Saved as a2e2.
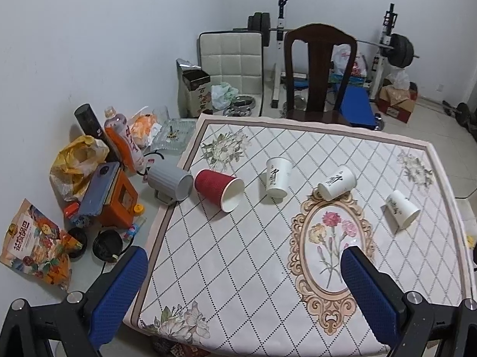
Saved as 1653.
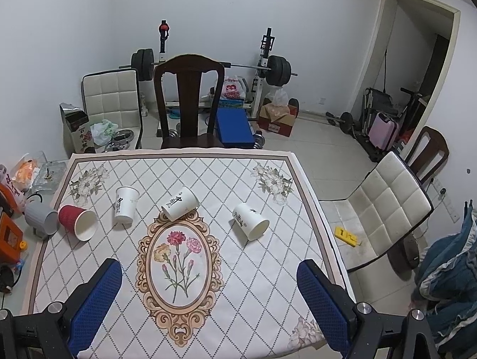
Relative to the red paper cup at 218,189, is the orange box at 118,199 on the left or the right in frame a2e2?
left
